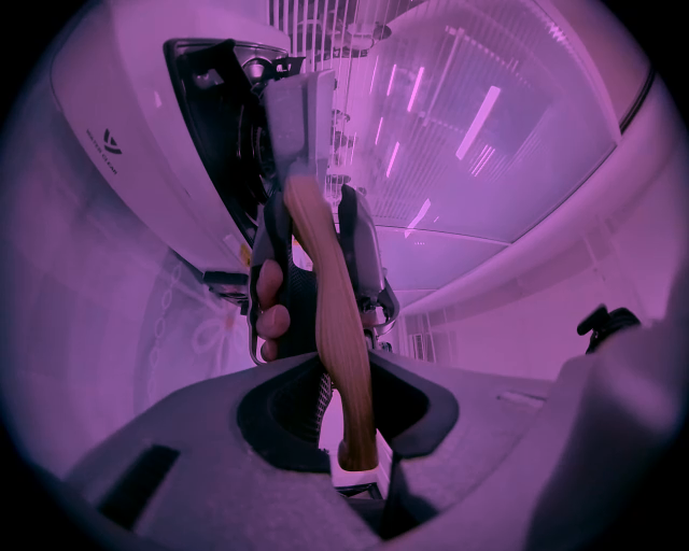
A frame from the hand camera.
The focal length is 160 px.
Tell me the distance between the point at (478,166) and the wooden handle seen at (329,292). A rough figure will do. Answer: About 0.8 m, straight-line.
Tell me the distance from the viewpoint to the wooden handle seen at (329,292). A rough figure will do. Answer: 0.1 m from the camera.
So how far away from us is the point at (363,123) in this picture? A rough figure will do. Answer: Roughly 0.4 m.
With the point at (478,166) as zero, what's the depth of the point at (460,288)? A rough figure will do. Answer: Close to 1.4 m.
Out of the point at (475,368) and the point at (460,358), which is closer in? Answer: Pretty sure it's the point at (475,368).
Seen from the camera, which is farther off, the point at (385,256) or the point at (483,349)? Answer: Probably the point at (483,349).
